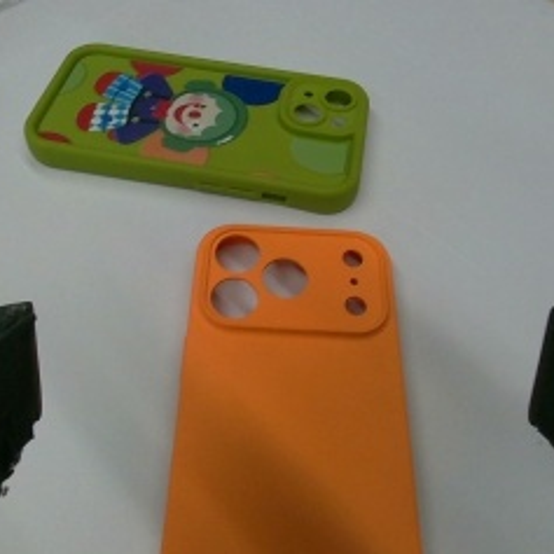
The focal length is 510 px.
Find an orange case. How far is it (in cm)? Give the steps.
Position in the image: (293, 485)
Opposite edges: (181, 393), (403, 393)
Span in the image = 403 - 181 = 222 px
Real span ≈ 7.3 cm
Depth = focal length * real span / span in the image = 510 * 7.3 / 222 = 16.8 cm
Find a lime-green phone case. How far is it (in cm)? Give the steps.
Position in the image: (183, 122)
Opposite edges: (42, 97), (361, 150)
Span in the image = sqrt((361 - 42)^2 + (150 - 97)^2) = 323 px
Real span ≈ 14.8 cm
Depth = focal length * real span / span in the image = 510 * 14.8 / 323 = 23.4 cm
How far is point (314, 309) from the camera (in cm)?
18.1
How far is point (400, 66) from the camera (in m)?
0.269
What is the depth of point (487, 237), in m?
0.212
